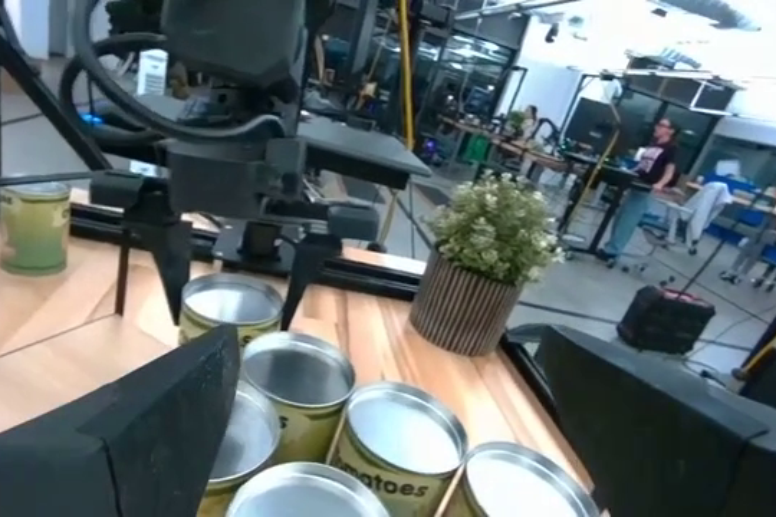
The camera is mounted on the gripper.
How far is the silver-topped can at x=302, y=488 laterally from where the fingertips are? No need to be exact.
=> About 3 cm to the left.
Which way, up or down in the wrist camera picture, should the jaws move so they point straight at the silver-topped can at x=302, y=488?
=> The gripper should go down.
The silver-topped can at x=302, y=488: how far in front of the fingers, along the direction the hand points? No need to be exact.
=> I'd say 5 cm.
